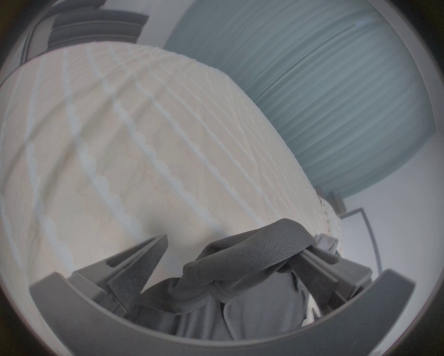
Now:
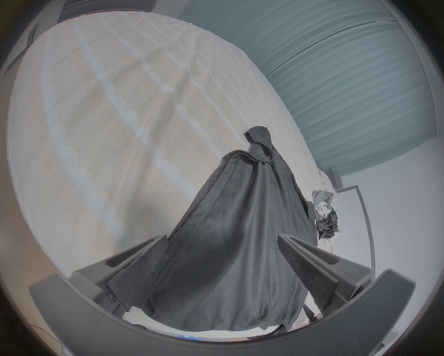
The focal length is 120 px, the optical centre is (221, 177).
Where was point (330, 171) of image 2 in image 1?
[331, 195]
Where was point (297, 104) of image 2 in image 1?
[291, 126]
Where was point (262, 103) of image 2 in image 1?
[240, 140]
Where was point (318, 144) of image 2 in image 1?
[317, 167]
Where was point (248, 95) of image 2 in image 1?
[211, 137]
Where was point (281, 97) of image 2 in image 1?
[273, 121]
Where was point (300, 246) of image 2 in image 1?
on the gripper
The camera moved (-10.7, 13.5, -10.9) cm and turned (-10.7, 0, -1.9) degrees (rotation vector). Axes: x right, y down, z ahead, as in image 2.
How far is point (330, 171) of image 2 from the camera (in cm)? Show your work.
Same point in image 1: (331, 195)
Lens distortion: too large to triangulate
Depth by eye ~ 140.0 cm
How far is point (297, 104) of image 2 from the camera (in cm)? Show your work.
Same point in image 1: (291, 126)
Lens distortion: too large to triangulate
Depth by eye ~ 113.1 cm
